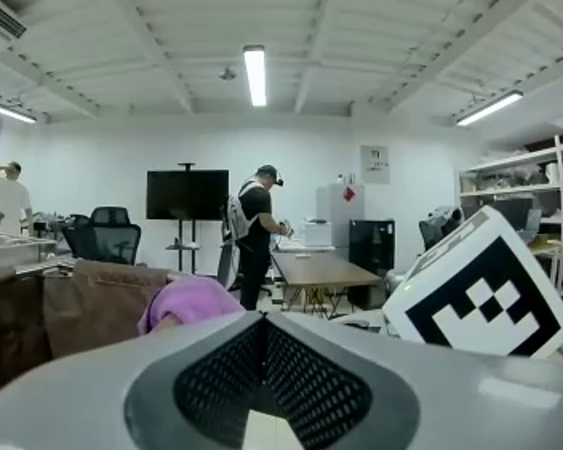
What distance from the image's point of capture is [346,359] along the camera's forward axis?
72 mm

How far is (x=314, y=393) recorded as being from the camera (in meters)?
0.080

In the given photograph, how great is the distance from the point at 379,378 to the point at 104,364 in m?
0.079

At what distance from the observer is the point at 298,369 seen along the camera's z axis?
0.293 feet

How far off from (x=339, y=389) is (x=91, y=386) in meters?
0.070

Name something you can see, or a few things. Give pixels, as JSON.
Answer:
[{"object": "cloth", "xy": [189, 305]}]

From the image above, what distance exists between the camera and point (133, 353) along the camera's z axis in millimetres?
67

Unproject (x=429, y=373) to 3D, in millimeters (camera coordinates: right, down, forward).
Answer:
(42, 43, 60)

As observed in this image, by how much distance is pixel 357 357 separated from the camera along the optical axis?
7.2 cm

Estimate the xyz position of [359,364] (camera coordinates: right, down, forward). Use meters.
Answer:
(0.024, 0.043, 0.069)

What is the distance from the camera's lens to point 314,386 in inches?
3.17

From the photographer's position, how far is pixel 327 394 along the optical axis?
0.075 m

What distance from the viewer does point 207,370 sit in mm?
75
